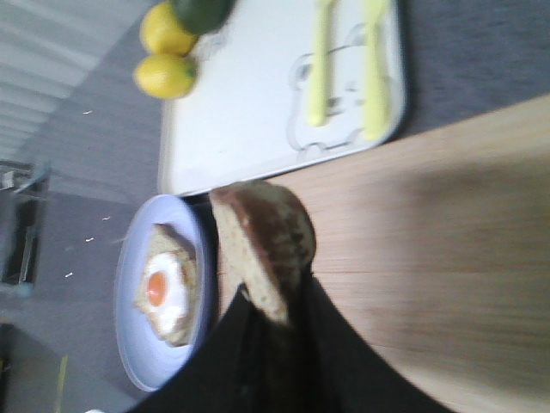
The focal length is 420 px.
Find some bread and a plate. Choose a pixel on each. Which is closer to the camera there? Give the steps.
Bread: pixel (266, 231), depth ≈ 9.8 cm
Plate: pixel (151, 361), depth ≈ 51.1 cm
Compare the depths: 9.8 < 51.1
Closer: bread
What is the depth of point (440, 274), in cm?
24.3
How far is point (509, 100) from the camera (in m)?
0.249
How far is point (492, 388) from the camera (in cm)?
21.3
